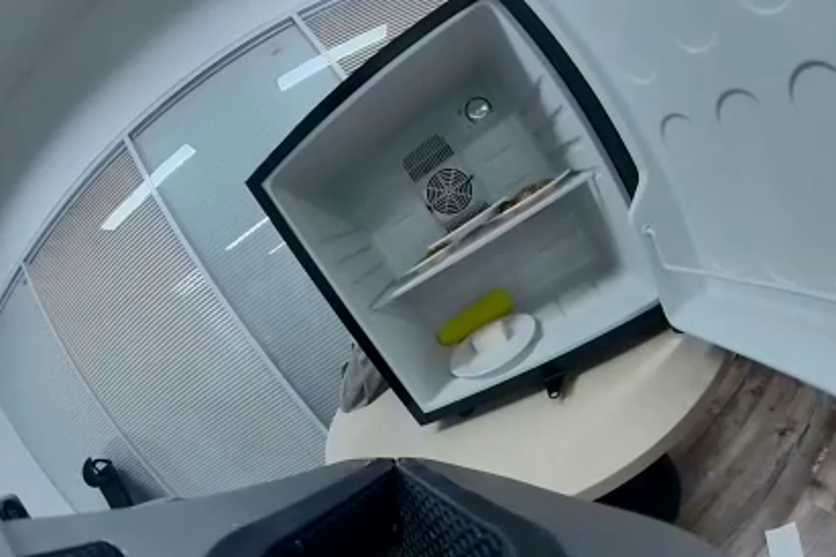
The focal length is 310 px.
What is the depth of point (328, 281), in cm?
42.3
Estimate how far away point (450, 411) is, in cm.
45.2
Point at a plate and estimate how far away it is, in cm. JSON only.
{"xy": [499, 342], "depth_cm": 46.7}
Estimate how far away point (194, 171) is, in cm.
131.7
